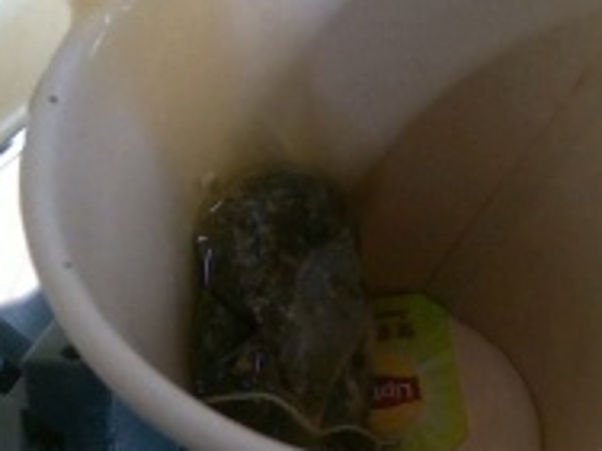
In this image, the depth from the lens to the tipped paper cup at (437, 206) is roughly 14 cm.
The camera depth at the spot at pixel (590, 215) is 10 cm.
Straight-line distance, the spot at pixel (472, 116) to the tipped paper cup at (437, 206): 3 cm.
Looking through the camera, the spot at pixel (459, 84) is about 11 cm away.
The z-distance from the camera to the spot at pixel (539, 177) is 11 cm.
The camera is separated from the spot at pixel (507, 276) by 14 cm.
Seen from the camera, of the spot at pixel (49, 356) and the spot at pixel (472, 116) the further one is the spot at pixel (472, 116).
